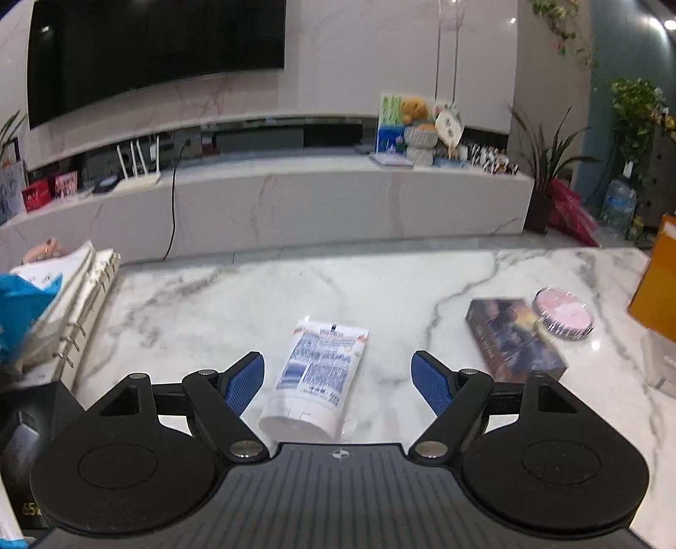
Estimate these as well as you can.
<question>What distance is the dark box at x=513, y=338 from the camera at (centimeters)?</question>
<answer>The dark box at x=513, y=338 sits about 21.6 cm away.</answer>
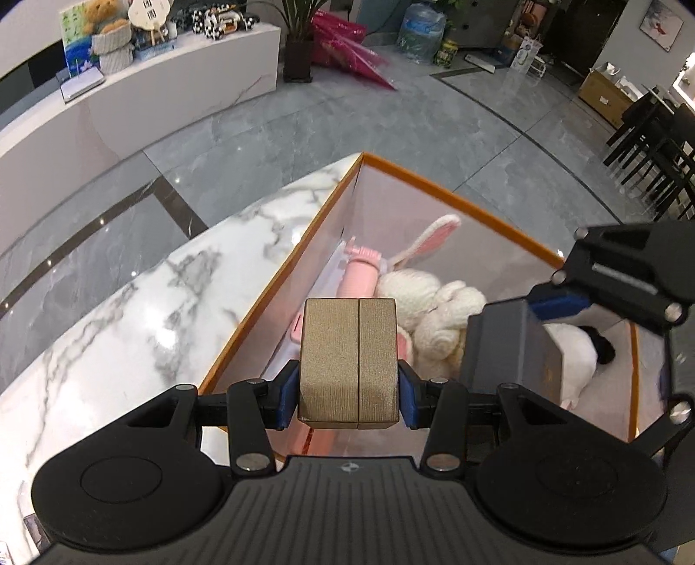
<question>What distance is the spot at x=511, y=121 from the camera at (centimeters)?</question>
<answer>The spot at x=511, y=121 sits about 134.8 cm away.</answer>
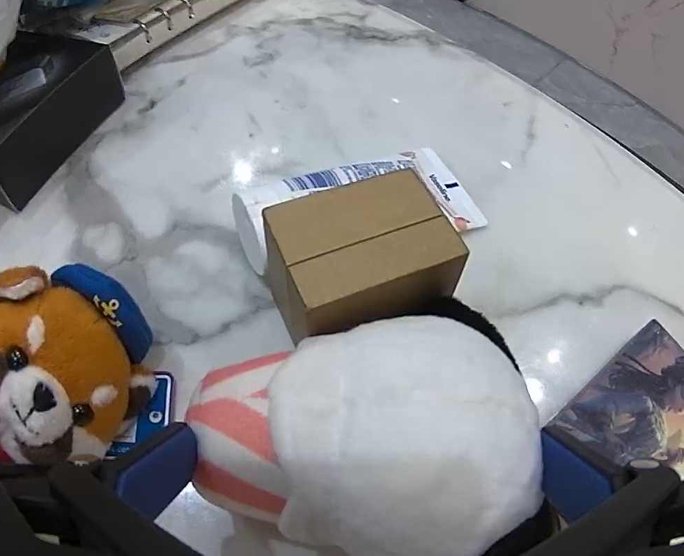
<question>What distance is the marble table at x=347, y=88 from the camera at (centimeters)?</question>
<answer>The marble table at x=347, y=88 sits about 30.1 cm away.</answer>
